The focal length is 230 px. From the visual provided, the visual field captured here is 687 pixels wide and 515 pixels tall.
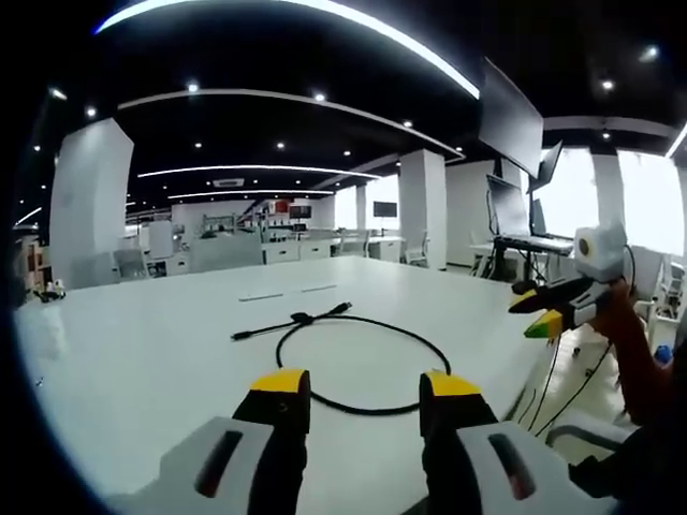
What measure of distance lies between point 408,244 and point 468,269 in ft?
6.135

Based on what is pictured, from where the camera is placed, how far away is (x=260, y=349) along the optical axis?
0.314 metres

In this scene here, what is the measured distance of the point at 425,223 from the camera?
434.3 cm

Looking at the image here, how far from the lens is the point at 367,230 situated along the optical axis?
3.108 meters

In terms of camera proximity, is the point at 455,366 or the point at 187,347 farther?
the point at 187,347

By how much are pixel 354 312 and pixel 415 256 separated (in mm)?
3391

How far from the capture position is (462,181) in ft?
16.147

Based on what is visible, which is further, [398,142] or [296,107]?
[398,142]

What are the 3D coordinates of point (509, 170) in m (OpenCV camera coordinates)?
(3.250, -2.039, 3.802)

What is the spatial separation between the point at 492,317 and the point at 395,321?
0.207 meters

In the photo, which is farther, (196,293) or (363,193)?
(363,193)

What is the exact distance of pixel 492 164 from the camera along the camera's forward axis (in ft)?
13.604

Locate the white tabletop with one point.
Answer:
(141, 366)

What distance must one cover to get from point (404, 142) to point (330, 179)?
2530mm

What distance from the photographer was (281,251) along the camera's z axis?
249.1 cm

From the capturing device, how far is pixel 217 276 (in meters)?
0.859

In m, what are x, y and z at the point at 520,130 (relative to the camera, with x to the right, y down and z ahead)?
(0.685, -0.570, 0.653)

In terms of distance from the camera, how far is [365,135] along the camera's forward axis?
12.881 feet
